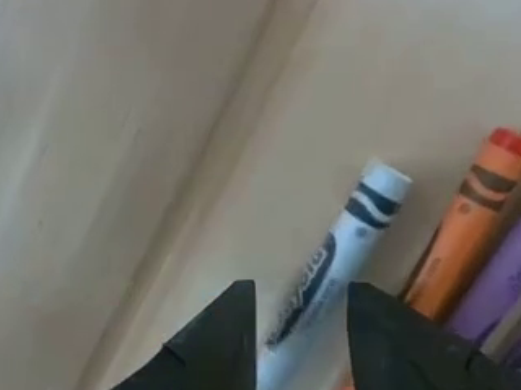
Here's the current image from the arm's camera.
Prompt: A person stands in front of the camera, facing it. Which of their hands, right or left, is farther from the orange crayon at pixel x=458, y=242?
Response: right

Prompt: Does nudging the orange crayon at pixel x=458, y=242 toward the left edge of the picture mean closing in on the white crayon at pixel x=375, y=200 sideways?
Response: yes

